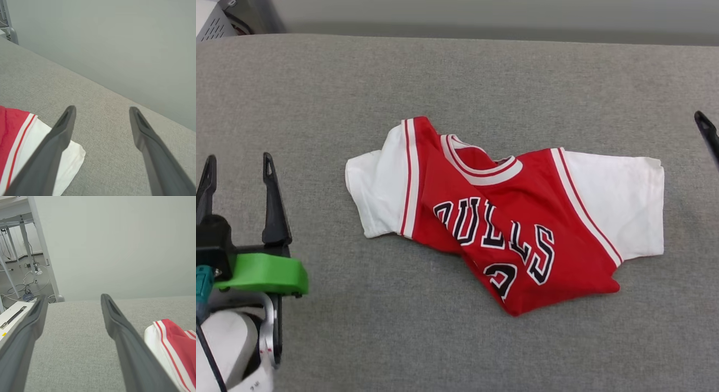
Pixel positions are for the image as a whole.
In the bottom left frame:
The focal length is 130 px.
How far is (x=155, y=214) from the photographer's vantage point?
19.92 inches

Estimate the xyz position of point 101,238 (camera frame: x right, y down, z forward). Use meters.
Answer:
(0.014, -0.229, 0.554)

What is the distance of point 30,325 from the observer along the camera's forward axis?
0.234ft

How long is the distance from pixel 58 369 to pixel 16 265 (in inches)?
108.49

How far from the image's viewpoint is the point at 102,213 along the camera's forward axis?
1.653 ft

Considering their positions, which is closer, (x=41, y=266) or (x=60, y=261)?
(x=60, y=261)

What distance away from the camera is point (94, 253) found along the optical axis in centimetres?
58.8

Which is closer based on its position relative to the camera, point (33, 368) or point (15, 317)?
point (33, 368)

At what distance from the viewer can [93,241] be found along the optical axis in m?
0.56

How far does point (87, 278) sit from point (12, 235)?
2.74 metres

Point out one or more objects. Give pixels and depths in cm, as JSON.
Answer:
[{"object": "white box", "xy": [3, 327], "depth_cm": 62.3}]

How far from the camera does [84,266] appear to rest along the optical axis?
621mm

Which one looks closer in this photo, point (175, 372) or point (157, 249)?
point (175, 372)

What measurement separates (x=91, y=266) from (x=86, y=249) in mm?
81

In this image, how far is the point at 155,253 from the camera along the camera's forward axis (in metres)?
0.58

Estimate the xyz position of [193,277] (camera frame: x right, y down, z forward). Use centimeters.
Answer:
(38.9, -7.2, 62.9)

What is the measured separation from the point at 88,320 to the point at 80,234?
0.38 meters

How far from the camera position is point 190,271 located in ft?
2.02
